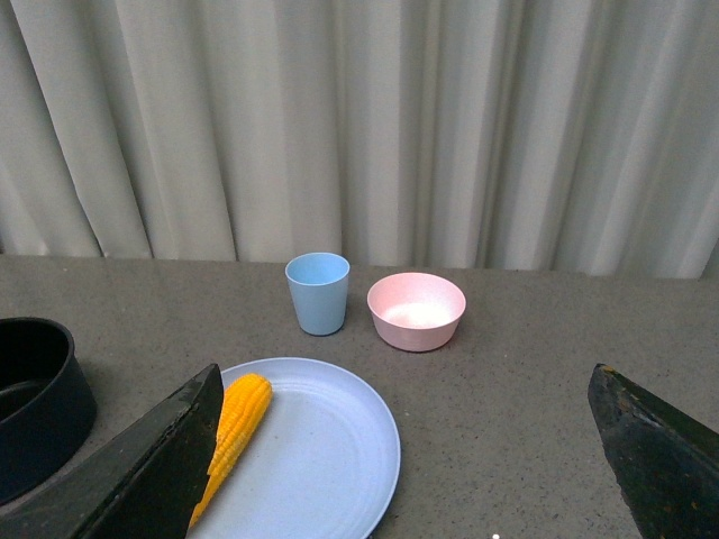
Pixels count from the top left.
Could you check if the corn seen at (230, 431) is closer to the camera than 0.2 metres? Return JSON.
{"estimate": false}
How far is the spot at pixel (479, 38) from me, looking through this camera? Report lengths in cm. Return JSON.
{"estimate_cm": 54.7}
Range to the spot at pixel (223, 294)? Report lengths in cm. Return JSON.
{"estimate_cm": 63.4}
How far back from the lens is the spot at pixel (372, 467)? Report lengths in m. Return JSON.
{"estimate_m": 0.381}
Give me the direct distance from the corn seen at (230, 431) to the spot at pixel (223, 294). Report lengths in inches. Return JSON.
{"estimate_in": 11.4}
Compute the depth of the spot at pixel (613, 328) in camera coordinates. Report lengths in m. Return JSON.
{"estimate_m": 0.559}
